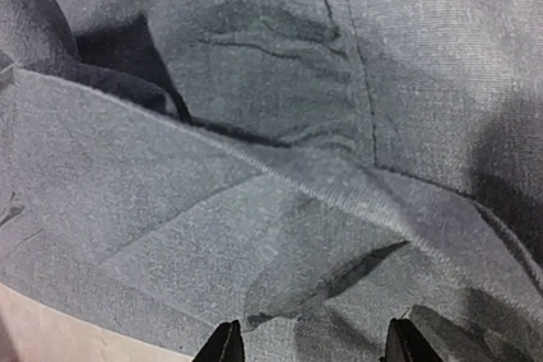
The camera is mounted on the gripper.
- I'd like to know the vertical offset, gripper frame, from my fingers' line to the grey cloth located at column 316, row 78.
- up 47 millimeters
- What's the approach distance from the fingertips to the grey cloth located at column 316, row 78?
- 50 millimeters
